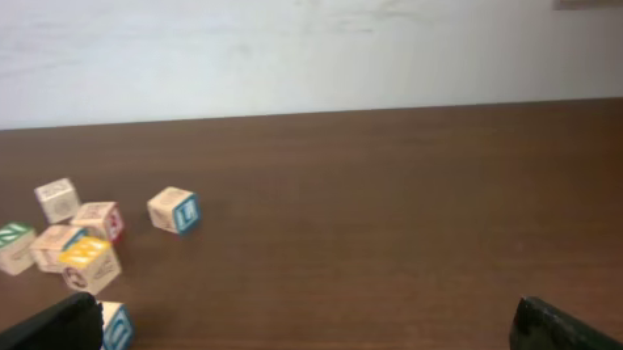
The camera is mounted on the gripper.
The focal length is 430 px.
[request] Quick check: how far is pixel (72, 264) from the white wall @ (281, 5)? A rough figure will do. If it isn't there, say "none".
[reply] About 0.40 m
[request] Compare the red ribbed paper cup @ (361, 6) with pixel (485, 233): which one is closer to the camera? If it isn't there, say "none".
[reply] none
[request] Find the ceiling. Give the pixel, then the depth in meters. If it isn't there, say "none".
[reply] none
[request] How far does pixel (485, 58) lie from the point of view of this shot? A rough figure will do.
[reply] About 0.60 m
